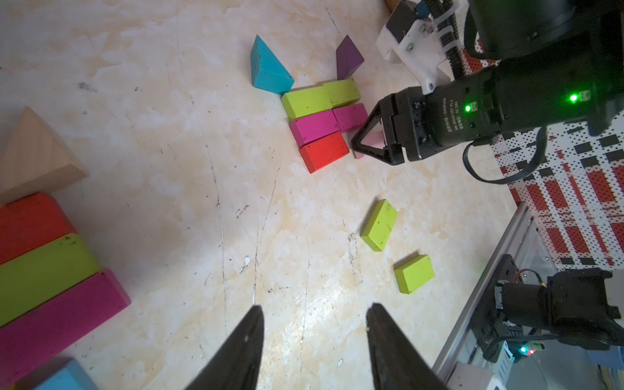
**From the camera's view, which side of the purple wooden wedge seen at (349, 58), right or left, is farther from the gripper?**
right

**In an image editor, if I drag the gripper horizontally until it overlaps the purple wooden wedge seen at (349, 58), which direction, right or left, do I drag?**
right

